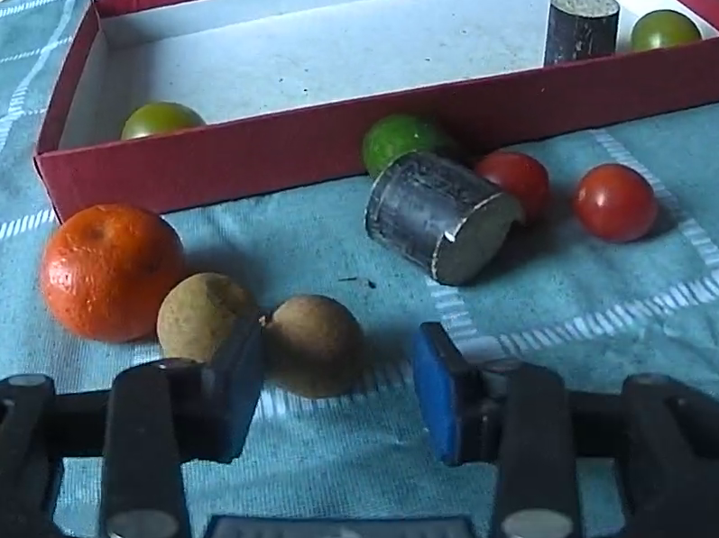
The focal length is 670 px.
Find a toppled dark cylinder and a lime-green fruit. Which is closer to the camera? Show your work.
Toppled dark cylinder: at (438, 220), depth ≈ 18.7 cm
Lime-green fruit: at (402, 140), depth ≈ 22.3 cm
Comparison: 18.7 < 22.3
Answer: toppled dark cylinder
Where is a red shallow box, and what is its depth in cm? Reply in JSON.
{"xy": [270, 151], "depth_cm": 23.9}
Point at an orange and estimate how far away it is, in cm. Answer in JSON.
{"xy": [109, 271], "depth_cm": 18.1}
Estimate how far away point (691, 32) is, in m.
0.28
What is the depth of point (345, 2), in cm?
40.5
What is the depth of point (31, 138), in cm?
31.2
